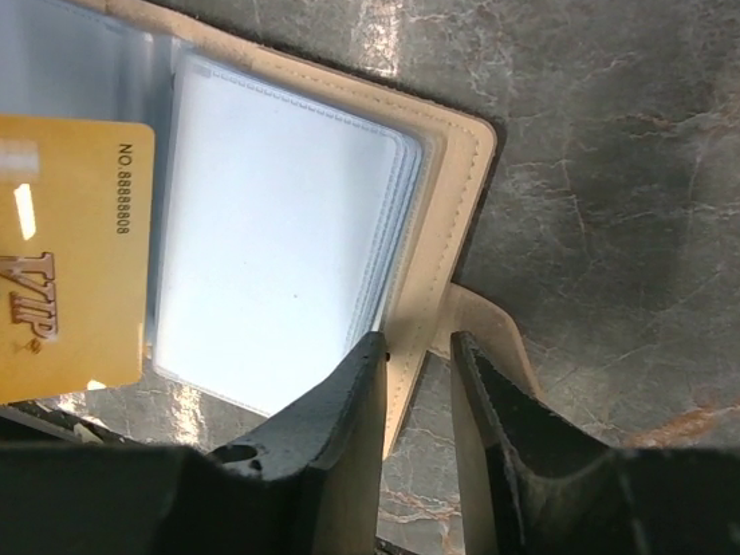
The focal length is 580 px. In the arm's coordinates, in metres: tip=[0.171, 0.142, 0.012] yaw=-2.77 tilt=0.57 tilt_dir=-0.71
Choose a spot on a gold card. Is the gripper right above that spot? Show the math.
Gold card: pixel (6, 195)
Where the gripper would land: (424, 335)
Error right in the picture ≈ -0.089 m
Error up in the picture ≈ 0.041 m
Picture right, in the arm's axes = (cos(yaw), sin(yaw)) = (cos(-2.77), sin(-2.77)) = (-0.932, -0.363)
Picture up, in the arm's axes = (-sin(yaw), cos(yaw)) = (0.363, -0.932)
Move = error right × picture right + error up × picture up = -0.089 × (-0.932, -0.363) + 0.041 × (0.363, -0.932) = (0.098, -0.006) m
Target = tip + move = (0.171, 0.142) + (0.098, -0.006) = (0.269, 0.136) m
Distance to move = √(0.098² + (-0.006)²) = 0.098 m
Lined up (within 0.02 m)? 0.098 ≥ 0.02, so no
